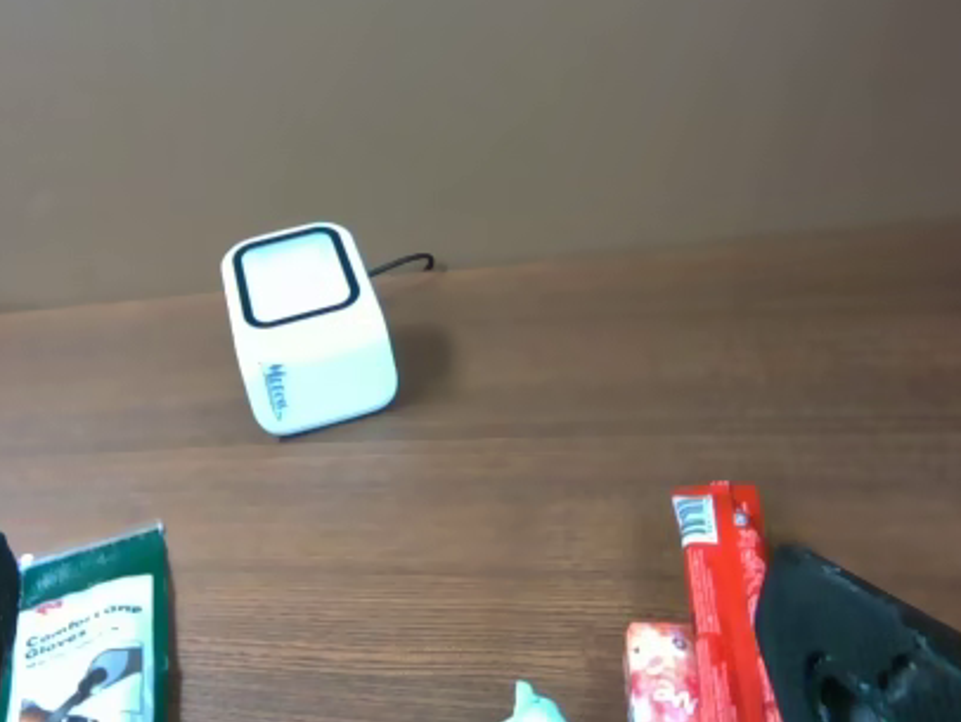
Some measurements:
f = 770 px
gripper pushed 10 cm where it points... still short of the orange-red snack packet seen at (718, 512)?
yes

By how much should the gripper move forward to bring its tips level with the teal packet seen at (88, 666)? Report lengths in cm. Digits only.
16.1

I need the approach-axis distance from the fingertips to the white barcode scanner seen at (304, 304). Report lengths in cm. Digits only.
35.1

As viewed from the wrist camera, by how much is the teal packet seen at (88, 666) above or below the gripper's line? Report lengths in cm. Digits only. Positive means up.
-21.0

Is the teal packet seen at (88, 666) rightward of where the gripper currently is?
no

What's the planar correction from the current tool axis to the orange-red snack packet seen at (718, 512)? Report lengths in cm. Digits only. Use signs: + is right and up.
(12.7, -12.7)

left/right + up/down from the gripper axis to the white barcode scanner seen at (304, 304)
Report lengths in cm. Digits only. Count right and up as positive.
(-5.3, -12.6)

